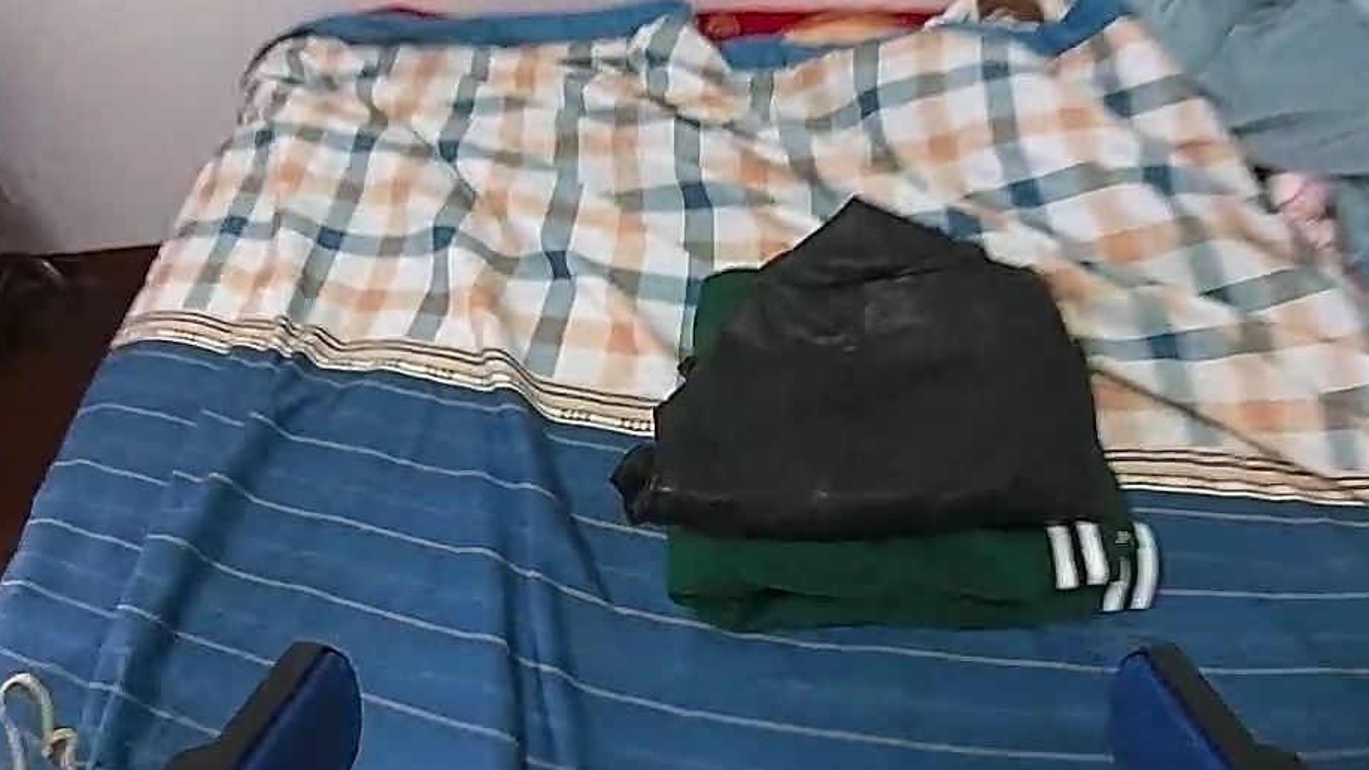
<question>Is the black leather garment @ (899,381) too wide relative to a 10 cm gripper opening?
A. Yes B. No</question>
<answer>A.</answer>
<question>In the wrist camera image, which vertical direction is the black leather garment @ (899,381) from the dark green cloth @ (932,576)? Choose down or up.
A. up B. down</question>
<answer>A.</answer>
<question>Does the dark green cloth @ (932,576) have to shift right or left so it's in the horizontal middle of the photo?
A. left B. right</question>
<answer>A.</answer>
